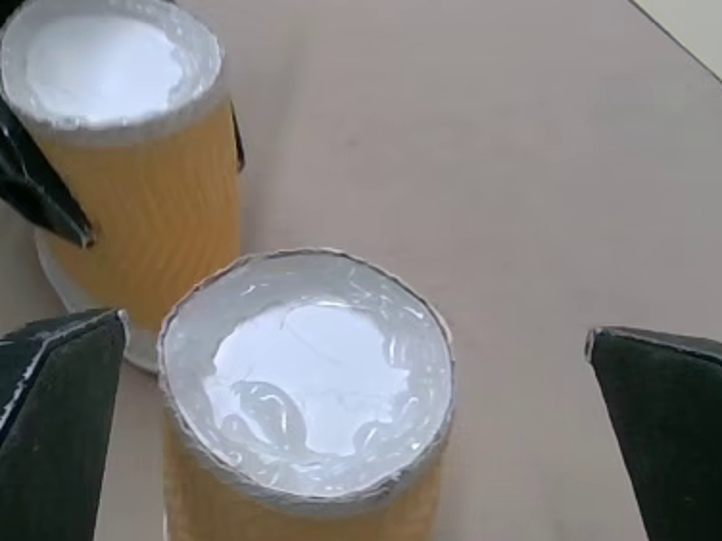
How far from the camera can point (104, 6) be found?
0.626 ft

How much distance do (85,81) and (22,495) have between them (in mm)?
132

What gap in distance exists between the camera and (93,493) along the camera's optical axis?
3.41 inches

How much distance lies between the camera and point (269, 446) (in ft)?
0.379

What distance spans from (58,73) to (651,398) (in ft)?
0.482

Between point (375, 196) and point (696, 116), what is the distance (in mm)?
155

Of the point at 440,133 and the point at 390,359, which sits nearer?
the point at 390,359

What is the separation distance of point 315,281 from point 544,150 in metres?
0.192

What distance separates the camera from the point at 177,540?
0.460ft

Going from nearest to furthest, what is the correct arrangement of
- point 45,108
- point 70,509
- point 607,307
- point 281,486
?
point 70,509 < point 281,486 < point 45,108 < point 607,307

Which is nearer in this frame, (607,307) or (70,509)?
(70,509)

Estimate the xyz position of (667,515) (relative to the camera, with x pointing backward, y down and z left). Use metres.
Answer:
(-0.086, 0.028, -0.034)

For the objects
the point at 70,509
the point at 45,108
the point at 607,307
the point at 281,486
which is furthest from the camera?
the point at 607,307

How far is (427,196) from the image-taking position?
0.282m

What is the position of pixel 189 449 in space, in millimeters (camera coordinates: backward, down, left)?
(-116, 28, 27)

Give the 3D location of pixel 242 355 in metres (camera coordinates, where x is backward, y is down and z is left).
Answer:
(-0.120, 0.014, 0.019)

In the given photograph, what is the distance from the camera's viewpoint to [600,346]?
10.5 cm

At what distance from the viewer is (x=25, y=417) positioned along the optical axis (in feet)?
0.214

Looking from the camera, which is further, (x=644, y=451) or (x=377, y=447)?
(x=377, y=447)

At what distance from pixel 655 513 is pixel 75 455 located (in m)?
0.066

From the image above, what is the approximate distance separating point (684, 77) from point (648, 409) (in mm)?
306

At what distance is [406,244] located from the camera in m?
0.265

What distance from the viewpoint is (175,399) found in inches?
4.57
